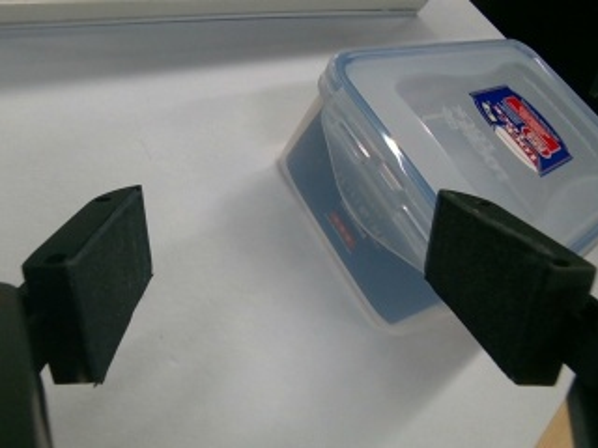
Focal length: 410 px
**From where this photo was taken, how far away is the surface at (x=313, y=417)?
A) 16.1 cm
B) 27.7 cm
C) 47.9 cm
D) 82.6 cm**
A

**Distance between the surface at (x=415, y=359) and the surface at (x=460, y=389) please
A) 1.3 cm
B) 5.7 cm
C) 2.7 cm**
C

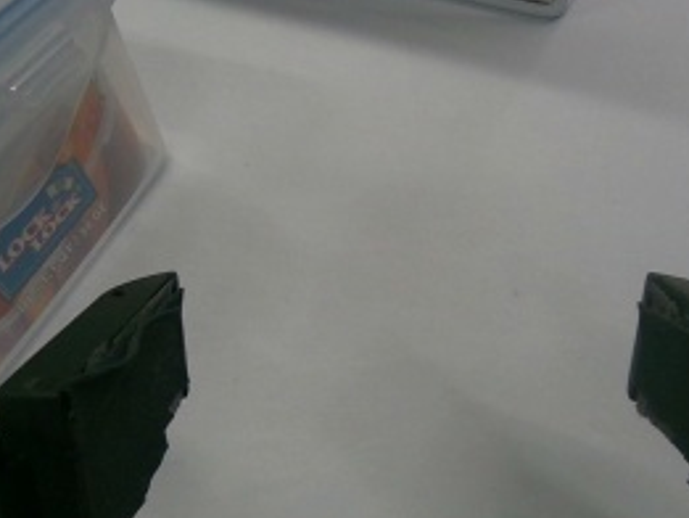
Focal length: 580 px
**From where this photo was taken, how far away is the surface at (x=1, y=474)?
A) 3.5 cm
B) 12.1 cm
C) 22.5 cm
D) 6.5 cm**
D

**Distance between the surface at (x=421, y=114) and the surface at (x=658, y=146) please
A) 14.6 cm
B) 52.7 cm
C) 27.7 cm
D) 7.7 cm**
D

